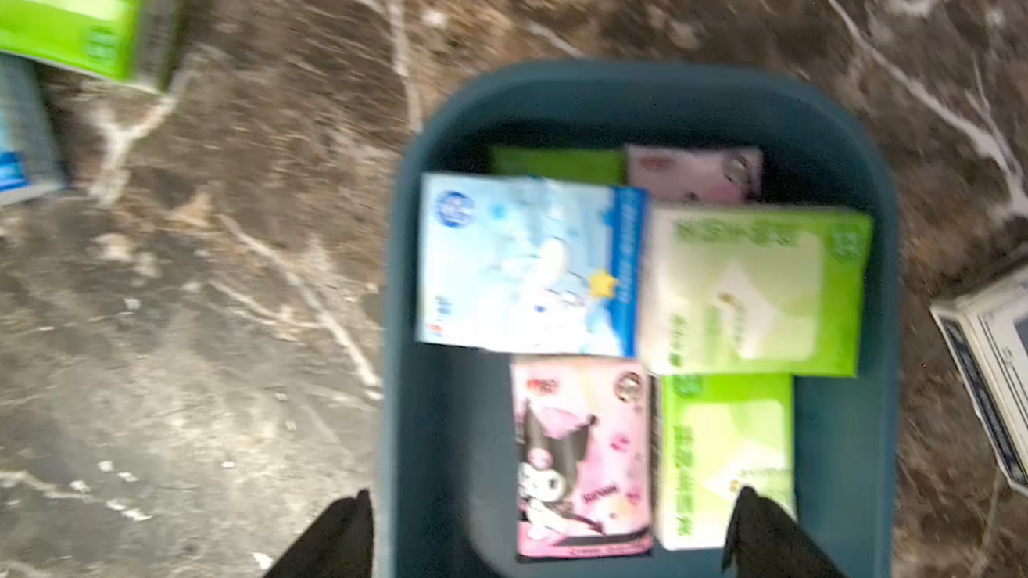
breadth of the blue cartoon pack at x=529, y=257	71 mm
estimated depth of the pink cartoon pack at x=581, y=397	200 mm
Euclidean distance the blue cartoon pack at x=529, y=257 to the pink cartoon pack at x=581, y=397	61 mm
